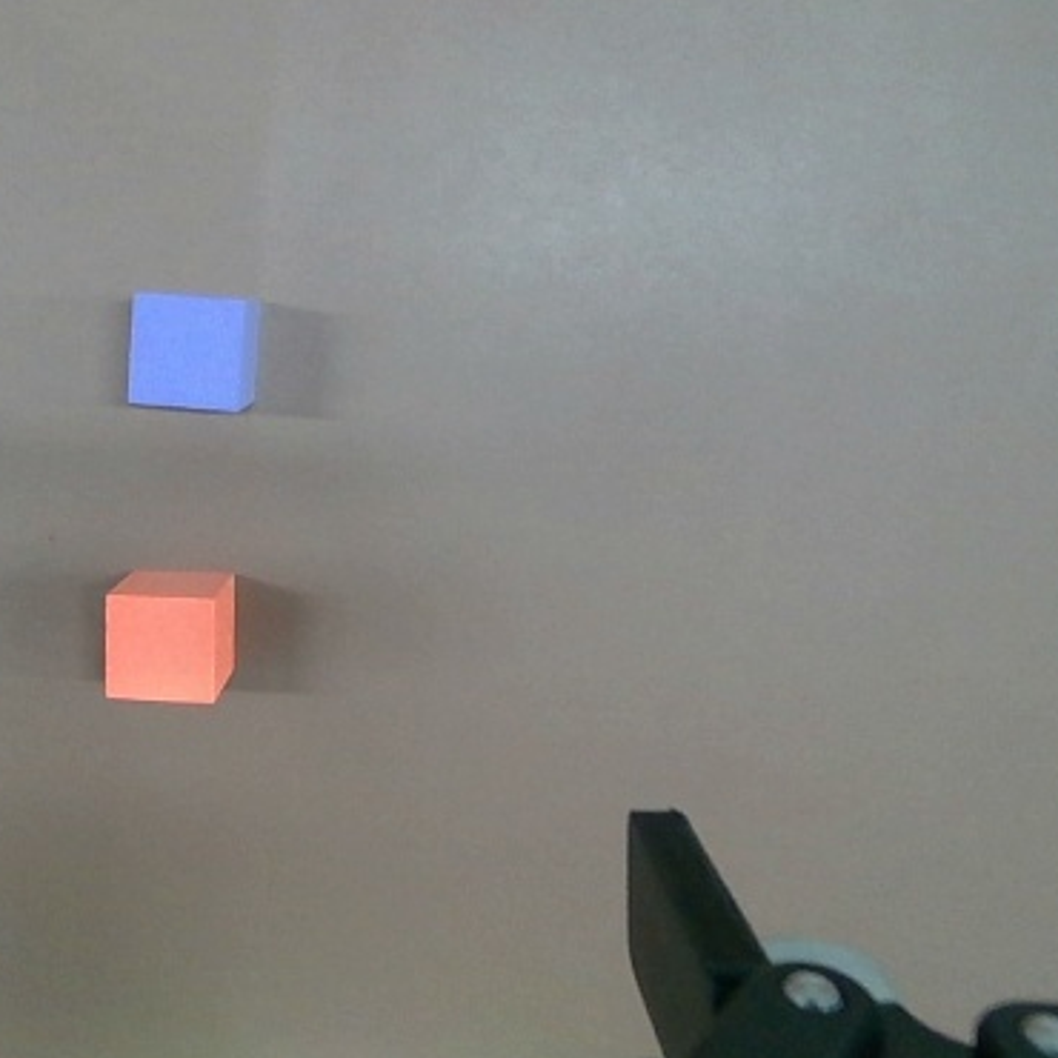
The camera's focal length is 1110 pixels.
If the robot turned its wrist camera as little as possible so that the blue block located at <193, 347> just slipped out of view, would it turn right or left?
Answer: right
In pixel coordinates with the origin at the top-left and y increasing downward, which has the larger y value: the blue block located at <193, 347> or the orange block located at <170, 613>?
Answer: the orange block
